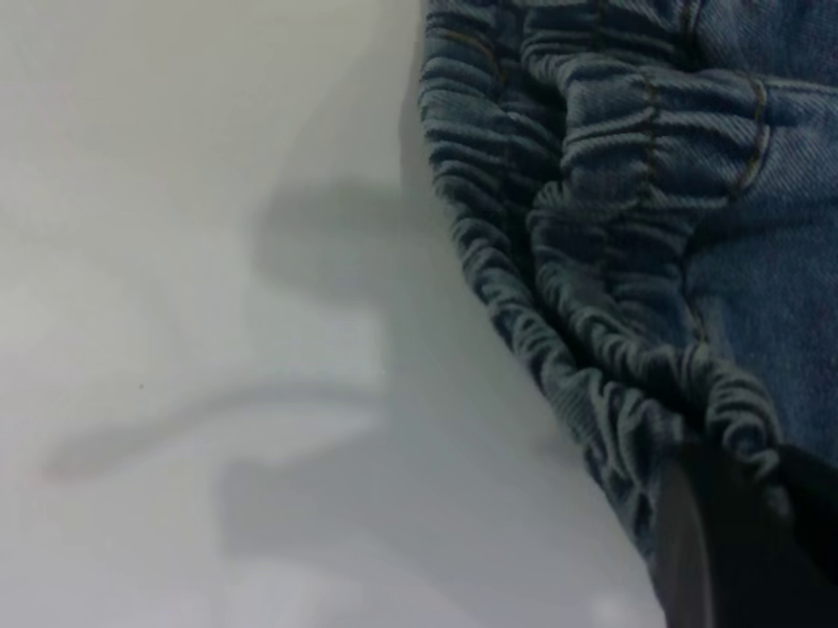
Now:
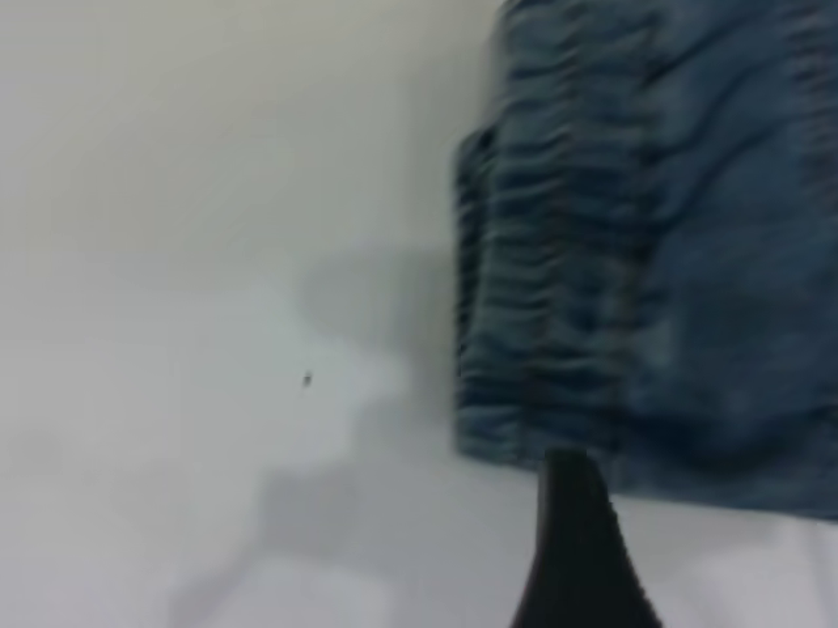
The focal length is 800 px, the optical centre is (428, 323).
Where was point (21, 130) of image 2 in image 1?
out of view
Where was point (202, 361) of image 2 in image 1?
out of view
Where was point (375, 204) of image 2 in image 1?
out of view
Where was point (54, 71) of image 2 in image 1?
out of view
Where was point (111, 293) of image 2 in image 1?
out of view
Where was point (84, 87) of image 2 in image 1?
out of view
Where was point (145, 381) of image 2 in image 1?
out of view
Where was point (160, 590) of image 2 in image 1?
out of view
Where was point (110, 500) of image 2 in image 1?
out of view
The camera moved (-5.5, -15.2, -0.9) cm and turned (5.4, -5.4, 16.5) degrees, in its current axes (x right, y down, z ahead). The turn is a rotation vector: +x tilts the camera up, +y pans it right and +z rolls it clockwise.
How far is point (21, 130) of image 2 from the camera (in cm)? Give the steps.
Match in image 1: out of view, so can't triangulate
Estimated depth ~ 37.7 cm
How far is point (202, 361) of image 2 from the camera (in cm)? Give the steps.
Match in image 1: out of view, so can't triangulate
Estimated depth ~ 34.9 cm
